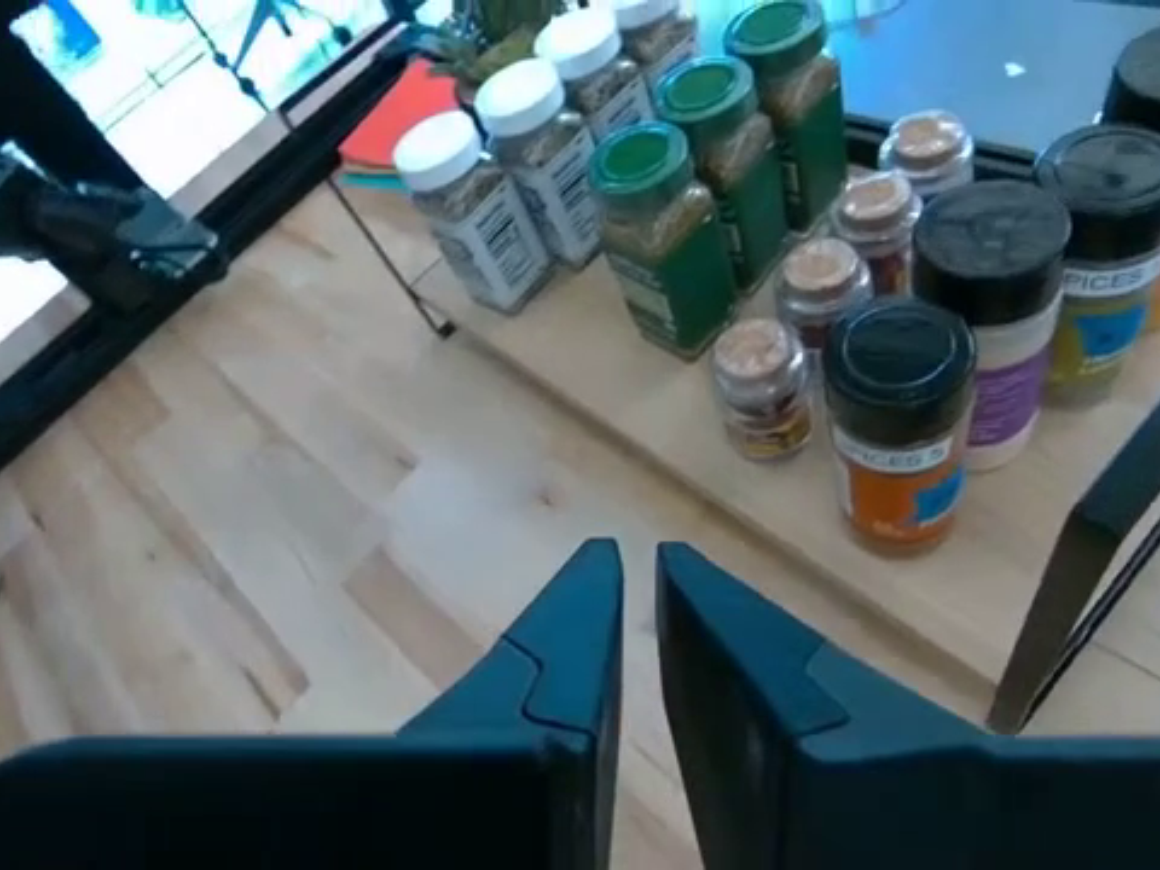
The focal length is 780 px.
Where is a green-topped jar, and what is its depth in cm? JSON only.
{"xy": [665, 250], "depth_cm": 33.6}
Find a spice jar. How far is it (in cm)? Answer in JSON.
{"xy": [1117, 170], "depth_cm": 24.2}
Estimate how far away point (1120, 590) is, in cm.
30.2
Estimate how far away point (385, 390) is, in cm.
52.8
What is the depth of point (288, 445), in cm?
53.1
